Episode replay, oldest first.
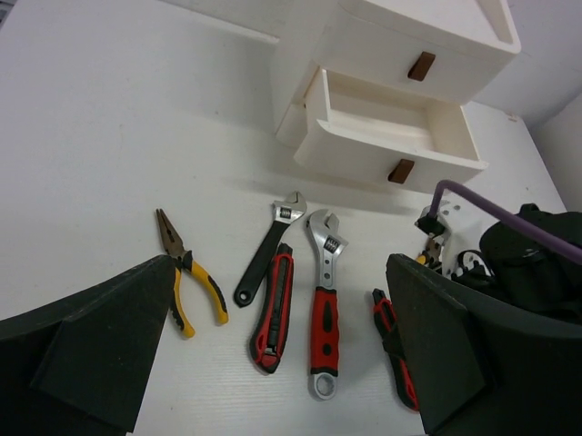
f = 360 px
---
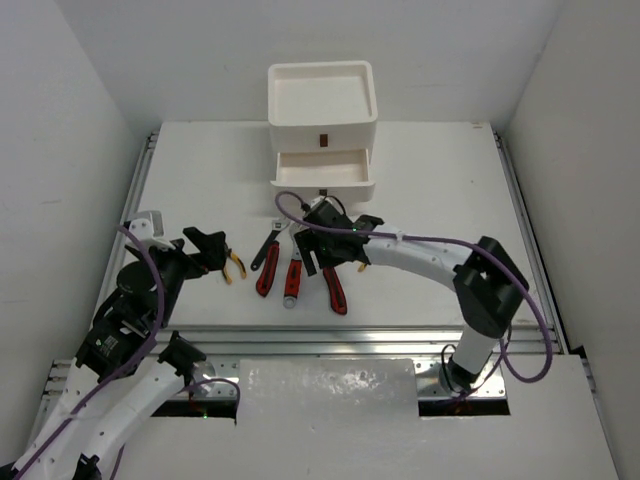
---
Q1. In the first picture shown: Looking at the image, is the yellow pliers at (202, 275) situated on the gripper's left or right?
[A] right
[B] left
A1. B

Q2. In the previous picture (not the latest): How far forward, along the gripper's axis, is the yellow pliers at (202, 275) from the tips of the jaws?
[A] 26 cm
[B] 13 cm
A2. B

